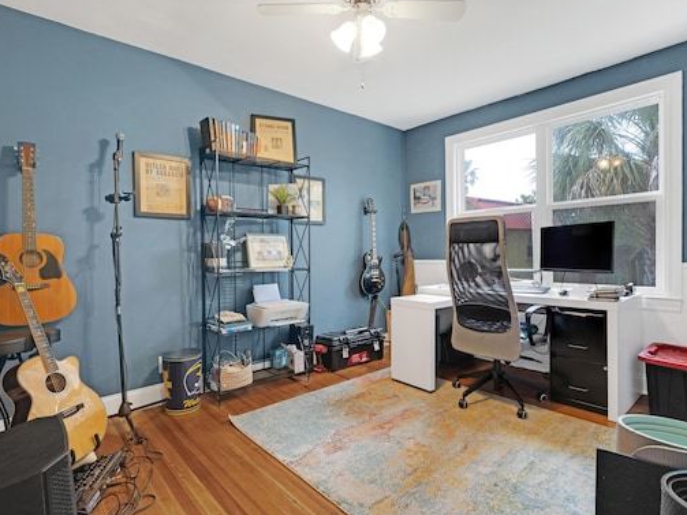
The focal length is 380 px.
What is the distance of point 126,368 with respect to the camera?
2.77 metres

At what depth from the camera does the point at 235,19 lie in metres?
2.43

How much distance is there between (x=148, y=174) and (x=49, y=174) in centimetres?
55

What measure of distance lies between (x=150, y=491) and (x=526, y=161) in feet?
12.2

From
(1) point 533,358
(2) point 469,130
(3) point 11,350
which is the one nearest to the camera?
(3) point 11,350

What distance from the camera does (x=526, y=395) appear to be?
2695 millimetres

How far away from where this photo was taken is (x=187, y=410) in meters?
2.67

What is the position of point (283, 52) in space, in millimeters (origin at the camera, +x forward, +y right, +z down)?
(2802, -429, -1509)

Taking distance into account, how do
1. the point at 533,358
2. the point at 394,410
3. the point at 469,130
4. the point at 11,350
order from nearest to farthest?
1. the point at 11,350
2. the point at 394,410
3. the point at 533,358
4. the point at 469,130

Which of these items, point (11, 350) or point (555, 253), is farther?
point (555, 253)

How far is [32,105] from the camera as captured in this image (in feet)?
8.09

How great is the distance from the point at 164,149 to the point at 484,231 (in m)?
2.39

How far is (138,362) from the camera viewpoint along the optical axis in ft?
9.26

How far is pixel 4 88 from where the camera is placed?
7.85 ft

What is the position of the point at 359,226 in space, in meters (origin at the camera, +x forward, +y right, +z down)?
(4.16, 0.20, -0.35)

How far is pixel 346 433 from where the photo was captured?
225cm

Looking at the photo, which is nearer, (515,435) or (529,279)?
(515,435)

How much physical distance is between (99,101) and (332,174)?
1973 millimetres

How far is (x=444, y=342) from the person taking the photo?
3.34m

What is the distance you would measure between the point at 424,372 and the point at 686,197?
2.25 metres

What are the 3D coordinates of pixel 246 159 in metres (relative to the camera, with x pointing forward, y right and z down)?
(3.09, -0.76, -0.79)

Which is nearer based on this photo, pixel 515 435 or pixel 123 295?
pixel 515 435

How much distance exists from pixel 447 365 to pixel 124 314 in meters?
2.63
